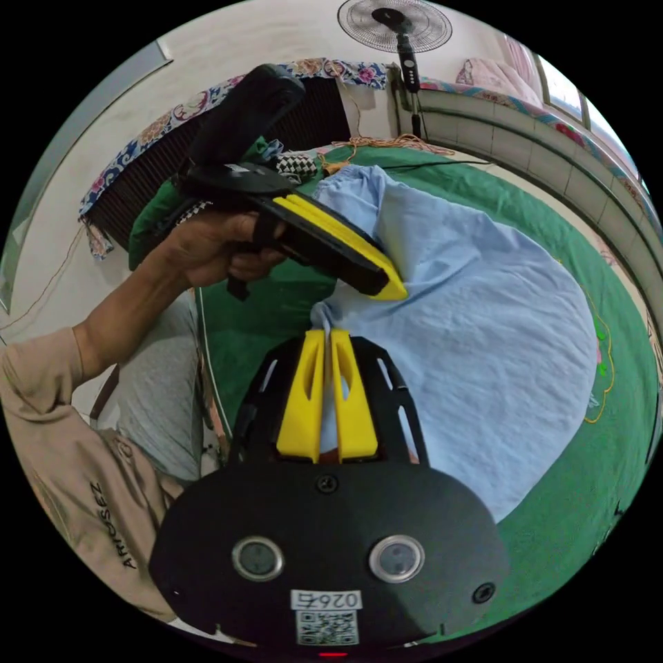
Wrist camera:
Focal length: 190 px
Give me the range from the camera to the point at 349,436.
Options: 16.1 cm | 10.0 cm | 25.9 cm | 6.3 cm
6.3 cm
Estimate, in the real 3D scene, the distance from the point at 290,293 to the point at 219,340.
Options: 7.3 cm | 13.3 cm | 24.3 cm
13.3 cm
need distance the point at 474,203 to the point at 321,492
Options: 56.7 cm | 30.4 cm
56.7 cm
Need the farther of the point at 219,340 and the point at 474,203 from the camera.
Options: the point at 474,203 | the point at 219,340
the point at 474,203
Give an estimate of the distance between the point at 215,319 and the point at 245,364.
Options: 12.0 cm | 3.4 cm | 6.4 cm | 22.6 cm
12.0 cm
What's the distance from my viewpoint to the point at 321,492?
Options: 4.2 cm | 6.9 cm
4.2 cm
